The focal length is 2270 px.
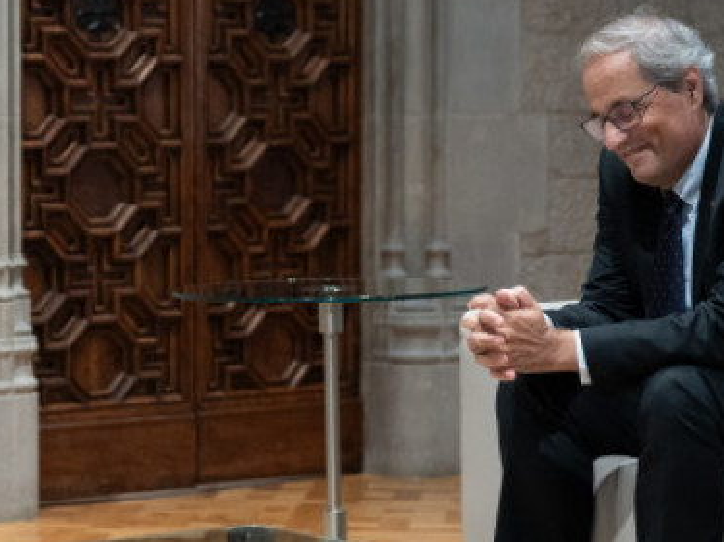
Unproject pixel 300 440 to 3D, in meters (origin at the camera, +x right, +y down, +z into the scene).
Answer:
(-0.18, 0.51, 6.77)

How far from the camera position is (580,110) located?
7.06m

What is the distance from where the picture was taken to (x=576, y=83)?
7049mm

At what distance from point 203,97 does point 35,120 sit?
0.54 metres

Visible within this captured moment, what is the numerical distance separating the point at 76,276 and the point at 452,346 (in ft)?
3.93

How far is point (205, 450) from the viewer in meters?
6.57

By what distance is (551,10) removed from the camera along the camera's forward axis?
23.0 feet

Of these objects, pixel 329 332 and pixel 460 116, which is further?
pixel 460 116

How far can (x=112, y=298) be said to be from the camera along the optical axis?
639cm

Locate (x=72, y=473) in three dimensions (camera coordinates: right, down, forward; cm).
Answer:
(-81, 57, 633)

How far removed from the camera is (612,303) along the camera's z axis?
4.32 m

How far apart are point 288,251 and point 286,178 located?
221mm

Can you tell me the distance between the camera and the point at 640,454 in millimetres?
3899

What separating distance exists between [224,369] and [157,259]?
40 cm

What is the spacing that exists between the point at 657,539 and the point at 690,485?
0.10 m

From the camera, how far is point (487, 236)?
6.92 metres

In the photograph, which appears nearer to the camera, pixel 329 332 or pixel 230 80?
pixel 329 332

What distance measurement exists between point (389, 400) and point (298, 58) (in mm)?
1055

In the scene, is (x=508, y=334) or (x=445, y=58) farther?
(x=445, y=58)

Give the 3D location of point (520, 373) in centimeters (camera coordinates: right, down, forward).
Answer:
(28, 18, 399)

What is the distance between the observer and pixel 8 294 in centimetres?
600
